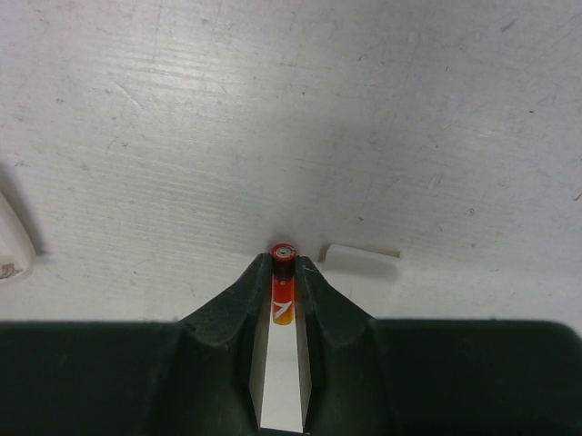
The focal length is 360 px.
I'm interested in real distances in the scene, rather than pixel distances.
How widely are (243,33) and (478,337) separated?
0.330 feet

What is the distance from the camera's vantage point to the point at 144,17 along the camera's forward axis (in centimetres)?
10.2

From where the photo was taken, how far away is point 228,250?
154 millimetres

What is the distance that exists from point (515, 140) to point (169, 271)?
147 mm

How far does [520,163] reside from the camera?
12.4 centimetres

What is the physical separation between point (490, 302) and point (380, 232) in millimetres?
70

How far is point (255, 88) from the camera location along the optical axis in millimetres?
113

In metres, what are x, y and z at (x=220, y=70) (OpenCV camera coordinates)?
(-0.021, -0.045, 0.110)

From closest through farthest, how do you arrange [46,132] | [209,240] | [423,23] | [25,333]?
[25,333]
[423,23]
[46,132]
[209,240]

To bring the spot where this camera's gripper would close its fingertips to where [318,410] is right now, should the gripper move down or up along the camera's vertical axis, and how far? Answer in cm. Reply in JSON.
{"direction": "down", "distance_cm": 1.7}

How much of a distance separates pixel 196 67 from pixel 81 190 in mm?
70

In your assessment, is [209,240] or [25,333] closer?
[25,333]

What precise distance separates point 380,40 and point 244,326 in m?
0.087

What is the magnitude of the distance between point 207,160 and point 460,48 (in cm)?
8.8

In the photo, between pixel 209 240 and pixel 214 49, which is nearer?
pixel 214 49

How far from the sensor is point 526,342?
0.033m

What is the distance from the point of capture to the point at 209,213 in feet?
0.470

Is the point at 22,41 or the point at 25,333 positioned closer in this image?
the point at 25,333

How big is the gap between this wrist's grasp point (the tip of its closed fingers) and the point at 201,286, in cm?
4.6

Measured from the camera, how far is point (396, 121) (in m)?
0.117

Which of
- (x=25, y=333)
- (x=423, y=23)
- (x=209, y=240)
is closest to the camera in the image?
(x=25, y=333)

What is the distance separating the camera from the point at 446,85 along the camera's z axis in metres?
0.110

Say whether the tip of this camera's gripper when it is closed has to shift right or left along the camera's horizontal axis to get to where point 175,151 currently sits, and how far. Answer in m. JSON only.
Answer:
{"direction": "left", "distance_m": 0.037}

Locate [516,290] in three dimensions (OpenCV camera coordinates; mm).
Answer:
(104, 33, 161)

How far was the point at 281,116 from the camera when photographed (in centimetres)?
11.8

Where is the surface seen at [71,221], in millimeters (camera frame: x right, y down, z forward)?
(-91, 2, 149)

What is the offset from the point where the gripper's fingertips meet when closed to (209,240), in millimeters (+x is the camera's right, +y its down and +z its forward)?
(-31, -9, 2)
